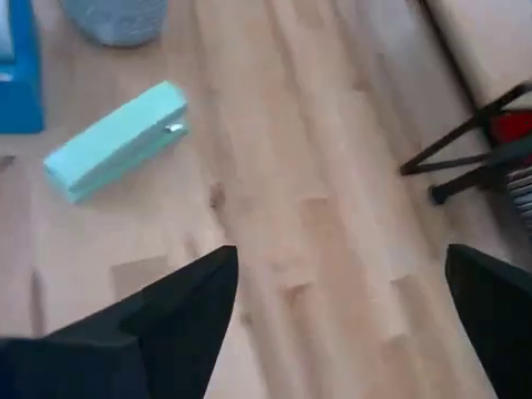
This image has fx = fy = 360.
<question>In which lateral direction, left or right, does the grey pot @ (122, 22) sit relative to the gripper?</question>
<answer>Left, I think.</answer>
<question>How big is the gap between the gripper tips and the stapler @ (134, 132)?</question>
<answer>About 0.247 m.</answer>
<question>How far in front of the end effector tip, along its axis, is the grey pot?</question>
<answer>Approx. 0.263 m.</answer>
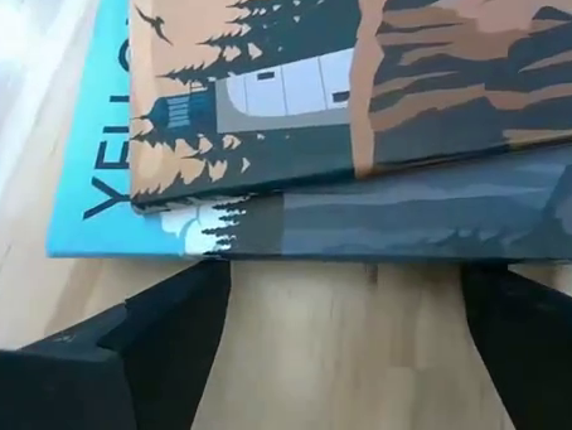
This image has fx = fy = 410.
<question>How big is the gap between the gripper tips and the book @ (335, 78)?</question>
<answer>About 0.051 m.</answer>
